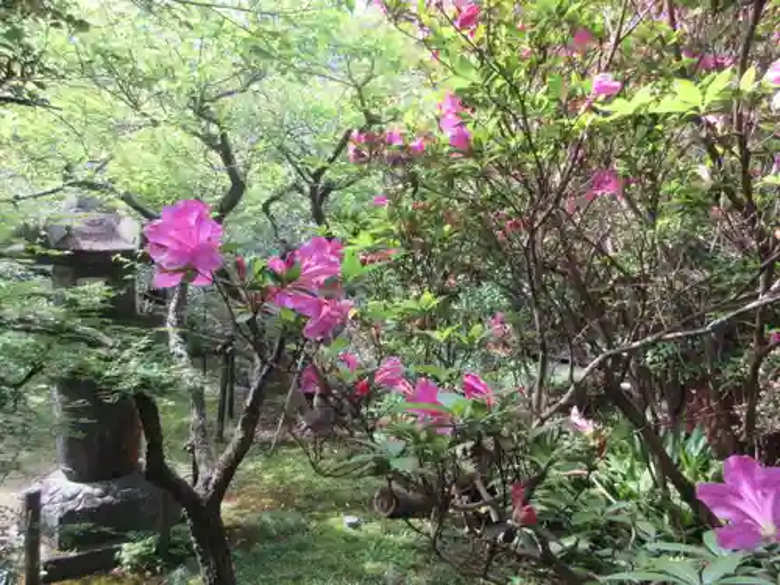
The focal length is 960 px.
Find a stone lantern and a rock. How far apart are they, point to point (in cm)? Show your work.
Stone lantern: pixel (91, 409), depth ≈ 394.7 cm
Rock: pixel (102, 510), depth ≈ 391.7 cm
Offset across the image ≈ 41.5 cm
Depth offset = 394.7 - 391.7 = 3.0 cm
Straight-line distance = √(offset across the image² + depth offset²) = √(41.5² + 3.0²) = 41.6 cm
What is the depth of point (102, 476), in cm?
401.7
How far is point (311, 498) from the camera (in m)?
4.528
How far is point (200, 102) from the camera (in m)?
3.561
